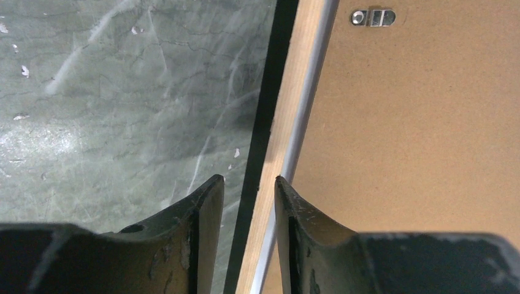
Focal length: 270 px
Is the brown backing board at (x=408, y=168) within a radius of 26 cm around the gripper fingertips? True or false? True
